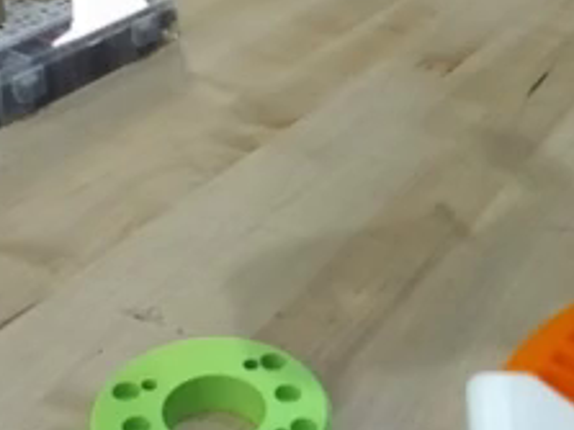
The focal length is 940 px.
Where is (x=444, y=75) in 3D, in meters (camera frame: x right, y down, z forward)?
(0.109, -0.096, 0.644)

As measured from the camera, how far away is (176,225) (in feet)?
1.58

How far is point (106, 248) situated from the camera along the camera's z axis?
1.514 ft

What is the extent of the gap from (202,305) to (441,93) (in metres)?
0.27

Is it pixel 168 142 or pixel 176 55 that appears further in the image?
pixel 176 55

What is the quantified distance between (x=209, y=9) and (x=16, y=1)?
0.492 feet

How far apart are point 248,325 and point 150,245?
0.245 ft

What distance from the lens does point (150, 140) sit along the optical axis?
0.55m

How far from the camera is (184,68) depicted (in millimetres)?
629

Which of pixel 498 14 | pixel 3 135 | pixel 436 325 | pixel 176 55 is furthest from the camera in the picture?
pixel 498 14

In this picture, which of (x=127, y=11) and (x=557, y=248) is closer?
(x=557, y=248)

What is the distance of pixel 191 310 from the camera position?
16.75 inches

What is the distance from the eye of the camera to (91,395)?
0.38 m

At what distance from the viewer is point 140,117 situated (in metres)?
0.57

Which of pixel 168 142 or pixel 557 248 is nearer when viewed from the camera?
pixel 557 248

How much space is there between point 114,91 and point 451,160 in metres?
0.21

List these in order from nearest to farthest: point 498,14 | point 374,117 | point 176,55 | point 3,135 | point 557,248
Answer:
point 557,248 < point 3,135 < point 374,117 < point 176,55 < point 498,14

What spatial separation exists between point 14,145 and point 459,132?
0.26 metres

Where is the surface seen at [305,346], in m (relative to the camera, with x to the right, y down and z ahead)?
(0.008, 0.057, 0.408)

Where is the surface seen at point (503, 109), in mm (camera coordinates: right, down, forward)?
(143, -70, 609)

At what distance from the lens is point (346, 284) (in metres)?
0.45

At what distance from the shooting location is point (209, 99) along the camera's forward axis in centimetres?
59.7

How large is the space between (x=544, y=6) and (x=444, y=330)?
0.44 metres
